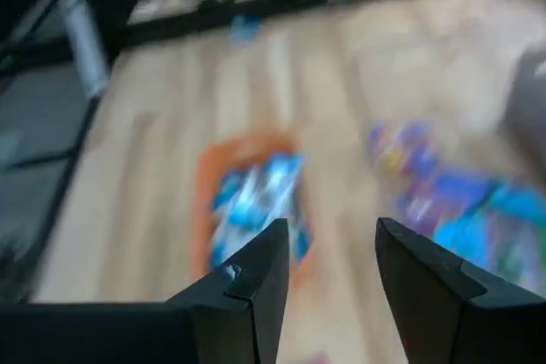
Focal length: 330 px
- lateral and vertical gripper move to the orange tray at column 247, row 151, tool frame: 7.8 cm left; 3.8 cm down.
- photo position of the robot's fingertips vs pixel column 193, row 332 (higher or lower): Higher.
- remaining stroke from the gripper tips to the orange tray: 24.2 cm.
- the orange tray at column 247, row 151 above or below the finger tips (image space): Above.
